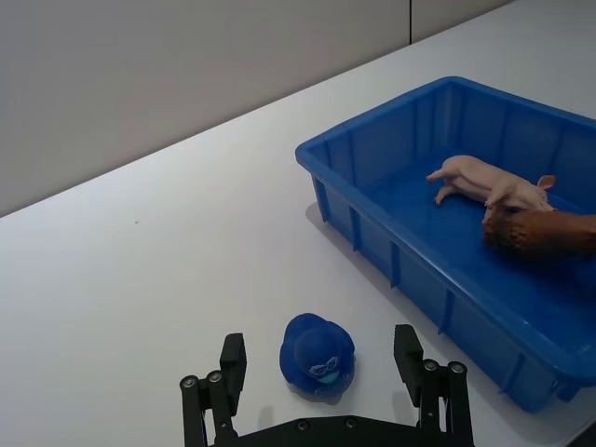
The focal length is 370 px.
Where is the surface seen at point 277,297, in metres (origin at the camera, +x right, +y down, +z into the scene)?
(-0.016, 0.060, 0.280)

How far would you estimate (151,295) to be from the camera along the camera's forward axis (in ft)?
0.987

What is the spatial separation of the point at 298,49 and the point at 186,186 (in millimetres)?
264

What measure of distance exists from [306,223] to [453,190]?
0.129 m

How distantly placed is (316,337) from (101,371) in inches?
6.43

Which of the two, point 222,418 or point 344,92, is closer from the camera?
point 222,418

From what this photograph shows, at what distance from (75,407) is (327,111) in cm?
40.4

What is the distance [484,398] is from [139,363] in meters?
0.224

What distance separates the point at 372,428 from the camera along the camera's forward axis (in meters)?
0.122

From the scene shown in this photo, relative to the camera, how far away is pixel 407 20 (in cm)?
58.0

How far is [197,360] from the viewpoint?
0.253 meters

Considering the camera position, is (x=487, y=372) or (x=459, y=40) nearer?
(x=487, y=372)

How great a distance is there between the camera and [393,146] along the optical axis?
13.40 inches

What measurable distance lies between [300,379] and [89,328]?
18.4 cm

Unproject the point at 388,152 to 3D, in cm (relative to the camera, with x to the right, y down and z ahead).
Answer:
(8.3, -6.1, 34.0)

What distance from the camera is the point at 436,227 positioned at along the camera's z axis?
0.297m

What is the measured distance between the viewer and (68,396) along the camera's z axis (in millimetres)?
248

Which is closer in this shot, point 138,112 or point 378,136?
point 378,136

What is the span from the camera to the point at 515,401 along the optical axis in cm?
19.7

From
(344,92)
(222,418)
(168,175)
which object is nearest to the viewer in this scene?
(222,418)

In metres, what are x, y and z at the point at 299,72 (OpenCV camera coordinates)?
(0.000, -0.215, 0.538)

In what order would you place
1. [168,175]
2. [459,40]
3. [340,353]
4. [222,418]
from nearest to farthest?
[222,418]
[340,353]
[168,175]
[459,40]

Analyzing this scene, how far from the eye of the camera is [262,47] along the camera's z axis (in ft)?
1.614
